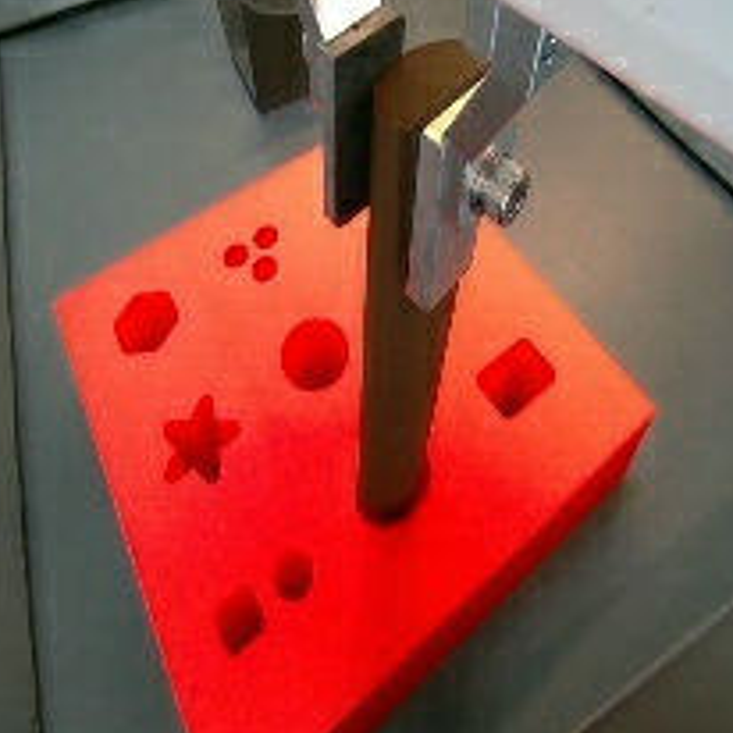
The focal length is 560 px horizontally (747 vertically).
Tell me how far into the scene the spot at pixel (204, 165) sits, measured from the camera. 443 millimetres
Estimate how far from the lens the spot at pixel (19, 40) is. 550 millimetres
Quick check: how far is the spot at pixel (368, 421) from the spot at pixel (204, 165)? 308 millimetres
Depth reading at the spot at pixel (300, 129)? 460 millimetres
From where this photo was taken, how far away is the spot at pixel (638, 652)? 263 millimetres
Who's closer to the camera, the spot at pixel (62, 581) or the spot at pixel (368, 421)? the spot at pixel (368, 421)
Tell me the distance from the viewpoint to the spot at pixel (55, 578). 289 millimetres
